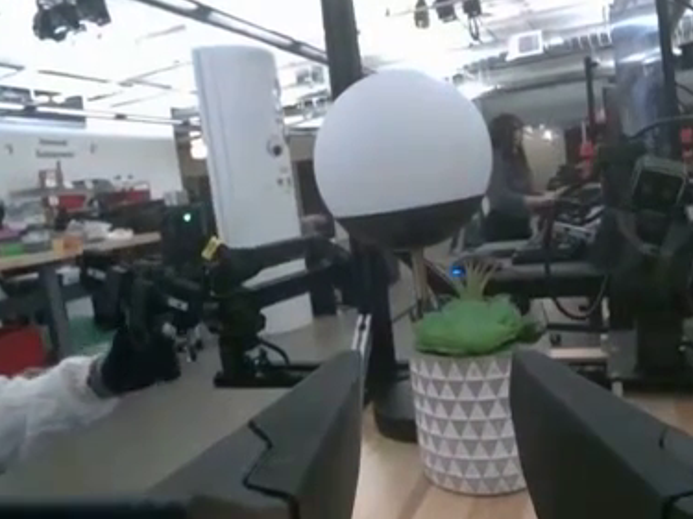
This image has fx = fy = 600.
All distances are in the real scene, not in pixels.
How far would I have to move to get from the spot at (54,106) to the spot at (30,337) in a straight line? about 255 cm
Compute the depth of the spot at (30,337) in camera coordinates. about 333 cm
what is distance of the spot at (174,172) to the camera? about 539 cm
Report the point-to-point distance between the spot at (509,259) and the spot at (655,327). about 60 cm
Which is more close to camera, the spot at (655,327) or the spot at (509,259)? the spot at (655,327)
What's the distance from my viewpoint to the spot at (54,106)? about 511 cm
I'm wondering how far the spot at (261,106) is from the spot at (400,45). about 154 cm
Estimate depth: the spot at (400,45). about 490 cm
